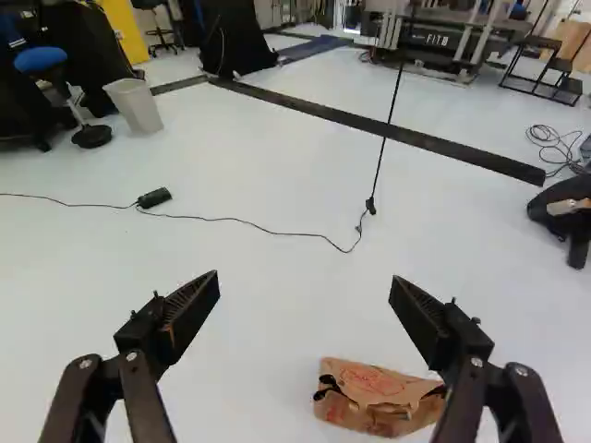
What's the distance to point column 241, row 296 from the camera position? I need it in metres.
1.02 m.
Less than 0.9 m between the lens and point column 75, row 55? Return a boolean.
False
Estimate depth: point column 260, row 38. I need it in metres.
3.20 m.
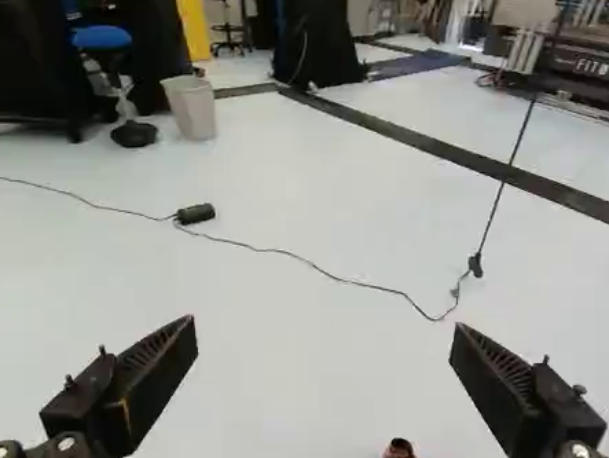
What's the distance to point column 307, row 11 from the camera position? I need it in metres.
3.40 m.
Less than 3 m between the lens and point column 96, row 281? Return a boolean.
True
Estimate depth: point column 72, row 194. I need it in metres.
1.92 m.
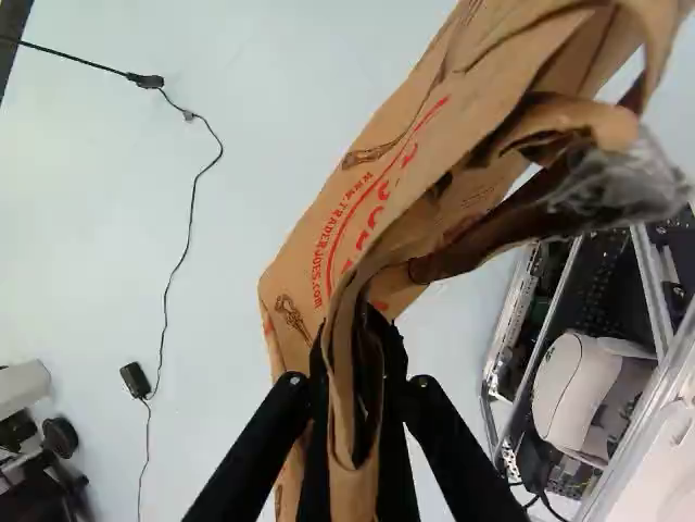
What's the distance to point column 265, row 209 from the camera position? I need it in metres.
0.92 m.
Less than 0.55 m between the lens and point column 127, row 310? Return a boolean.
False
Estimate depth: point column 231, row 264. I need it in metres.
1.01 m.
